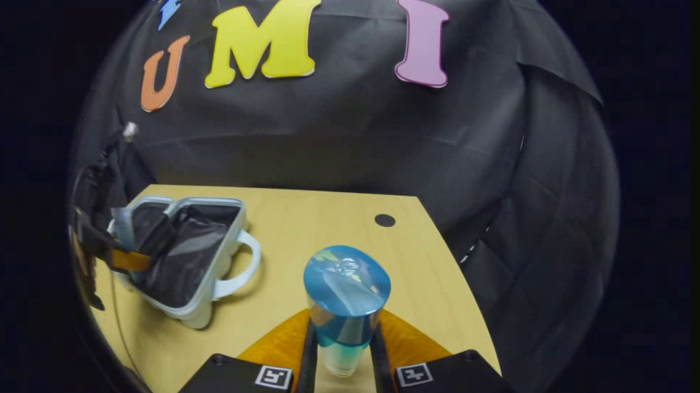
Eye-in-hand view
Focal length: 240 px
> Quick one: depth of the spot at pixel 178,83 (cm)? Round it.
about 56 centimetres
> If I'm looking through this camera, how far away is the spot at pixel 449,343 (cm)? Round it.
about 31 centimetres
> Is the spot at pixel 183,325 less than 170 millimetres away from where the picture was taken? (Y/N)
N
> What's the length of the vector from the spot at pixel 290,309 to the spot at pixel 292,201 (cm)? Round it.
about 39 centimetres
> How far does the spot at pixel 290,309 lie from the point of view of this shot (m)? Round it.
about 0.36 metres
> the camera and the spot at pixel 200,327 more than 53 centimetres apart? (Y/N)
N
